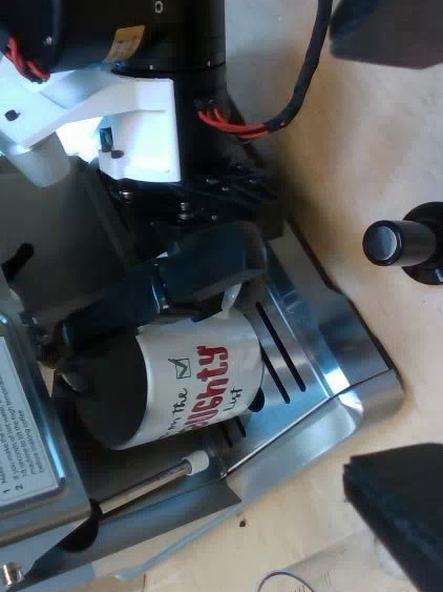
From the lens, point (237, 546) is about 51 centimetres away.
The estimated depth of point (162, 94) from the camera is 30 centimetres.
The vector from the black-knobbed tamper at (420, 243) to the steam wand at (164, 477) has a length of 21 centimetres.
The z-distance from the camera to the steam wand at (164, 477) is 39 centimetres.
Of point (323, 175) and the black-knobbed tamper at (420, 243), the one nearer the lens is the black-knobbed tamper at (420, 243).
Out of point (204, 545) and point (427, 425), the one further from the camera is point (204, 545).
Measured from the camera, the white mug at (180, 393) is 36 centimetres away.
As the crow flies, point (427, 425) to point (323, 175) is 18 centimetres.
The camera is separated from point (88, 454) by 38 centimetres.
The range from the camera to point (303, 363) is 39 centimetres.
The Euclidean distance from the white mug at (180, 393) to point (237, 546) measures 21 centimetres.
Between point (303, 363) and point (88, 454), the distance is 14 centimetres.
